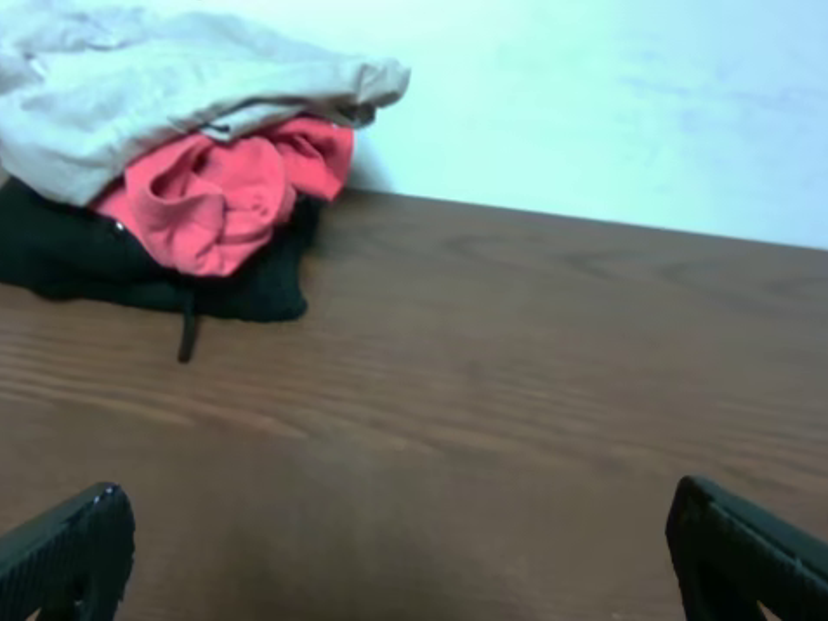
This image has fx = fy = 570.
| the black garment at pixel <40, 245> side relative to gripper (left/right) | Left. |
| the cloth at pixel <70, 89> distance from fingertips | 31.8 centimeters. |
| the black garment at pixel <40, 245> forward separation from the fingertips along the gripper's pointing direction | 26.0 centimeters. |
